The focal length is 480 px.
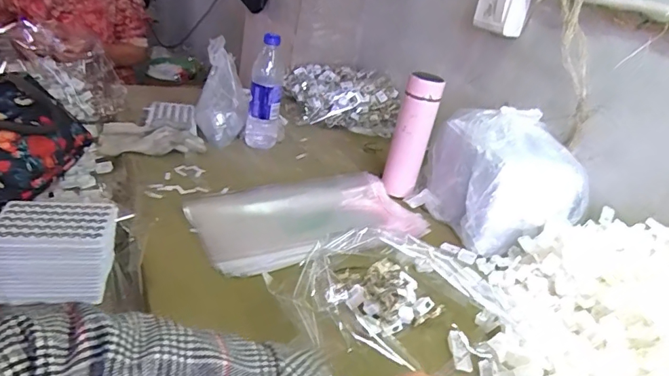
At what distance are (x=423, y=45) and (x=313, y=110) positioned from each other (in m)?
0.31

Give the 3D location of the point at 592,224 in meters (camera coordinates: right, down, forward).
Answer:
(0.381, 0.055, 0.712)

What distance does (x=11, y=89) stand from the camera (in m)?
0.73

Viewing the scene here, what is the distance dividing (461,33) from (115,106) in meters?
0.74

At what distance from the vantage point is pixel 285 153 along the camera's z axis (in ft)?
3.21

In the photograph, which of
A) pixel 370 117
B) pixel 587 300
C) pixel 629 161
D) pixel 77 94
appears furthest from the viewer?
pixel 370 117

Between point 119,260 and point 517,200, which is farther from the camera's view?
point 517,200

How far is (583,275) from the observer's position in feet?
2.08

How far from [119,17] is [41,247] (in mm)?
1106

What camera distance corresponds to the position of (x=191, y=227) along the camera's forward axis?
2.240 feet

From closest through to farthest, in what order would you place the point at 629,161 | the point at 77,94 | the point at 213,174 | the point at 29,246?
the point at 29,246, the point at 629,161, the point at 213,174, the point at 77,94

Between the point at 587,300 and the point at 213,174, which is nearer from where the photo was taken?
the point at 587,300

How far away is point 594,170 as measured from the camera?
75.6cm

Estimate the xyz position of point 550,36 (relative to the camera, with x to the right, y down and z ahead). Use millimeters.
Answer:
(360, -253, 804)

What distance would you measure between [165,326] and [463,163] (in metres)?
0.57

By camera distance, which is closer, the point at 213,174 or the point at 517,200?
the point at 517,200

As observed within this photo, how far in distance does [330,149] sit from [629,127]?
0.53 metres

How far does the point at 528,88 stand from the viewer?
0.86 m

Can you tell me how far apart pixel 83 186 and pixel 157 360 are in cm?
56.3

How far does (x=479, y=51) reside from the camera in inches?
37.23

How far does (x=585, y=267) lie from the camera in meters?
0.64

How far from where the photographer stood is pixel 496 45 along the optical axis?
91.0cm

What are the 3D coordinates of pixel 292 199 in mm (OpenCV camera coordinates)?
(-70, 18, 794)
